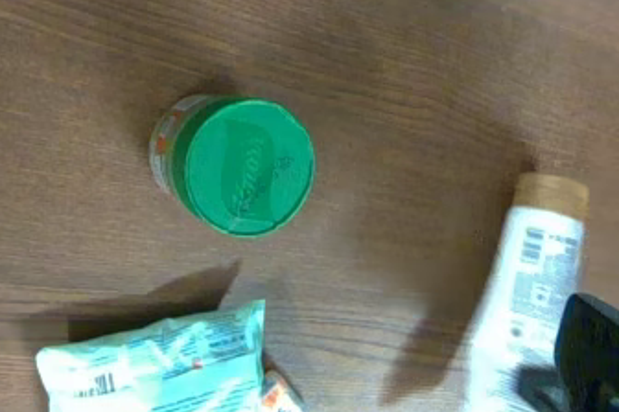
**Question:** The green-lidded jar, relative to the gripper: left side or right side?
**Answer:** left

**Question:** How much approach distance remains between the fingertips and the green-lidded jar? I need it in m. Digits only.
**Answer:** 0.174

